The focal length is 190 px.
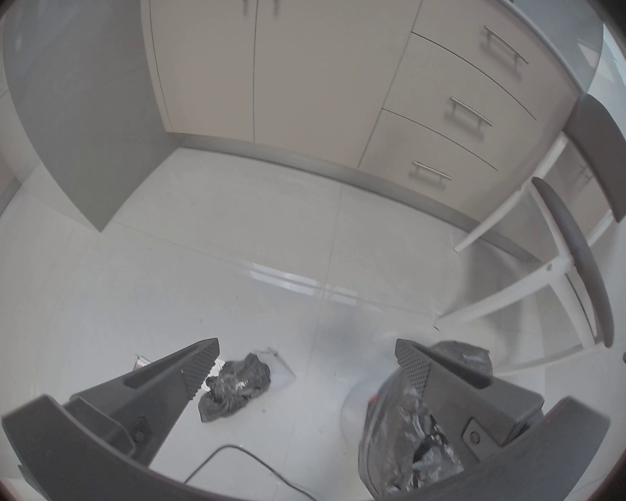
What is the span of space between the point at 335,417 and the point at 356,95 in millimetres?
805

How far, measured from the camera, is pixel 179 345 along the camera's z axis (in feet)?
1.151

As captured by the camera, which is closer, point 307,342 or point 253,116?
point 307,342

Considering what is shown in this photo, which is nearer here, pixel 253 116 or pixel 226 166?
pixel 253 116

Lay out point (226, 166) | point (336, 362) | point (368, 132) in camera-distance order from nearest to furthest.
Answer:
point (336, 362)
point (368, 132)
point (226, 166)

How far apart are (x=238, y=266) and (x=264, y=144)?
43.6 centimetres

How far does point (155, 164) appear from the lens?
59.2cm

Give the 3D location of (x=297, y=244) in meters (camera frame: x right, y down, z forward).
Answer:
(-0.045, -0.019, 0.556)

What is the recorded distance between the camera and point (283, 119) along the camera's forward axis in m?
0.517

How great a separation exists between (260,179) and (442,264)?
749 millimetres

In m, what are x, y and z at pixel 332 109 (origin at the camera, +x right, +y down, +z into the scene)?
(0.060, -0.405, 0.467)

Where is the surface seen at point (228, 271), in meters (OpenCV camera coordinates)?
(-0.222, 0.055, 0.471)

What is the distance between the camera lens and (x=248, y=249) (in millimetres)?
515

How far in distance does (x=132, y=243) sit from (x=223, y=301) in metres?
0.365

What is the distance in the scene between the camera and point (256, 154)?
2.295 ft

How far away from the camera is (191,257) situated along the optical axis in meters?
0.465

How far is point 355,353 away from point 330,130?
2.074ft

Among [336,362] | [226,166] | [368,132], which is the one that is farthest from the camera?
[226,166]

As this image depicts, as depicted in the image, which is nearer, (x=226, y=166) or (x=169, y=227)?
(x=169, y=227)

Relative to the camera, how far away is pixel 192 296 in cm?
41.5

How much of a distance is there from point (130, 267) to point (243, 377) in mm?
448

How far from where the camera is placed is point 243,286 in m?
0.460

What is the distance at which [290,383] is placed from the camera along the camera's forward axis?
368mm
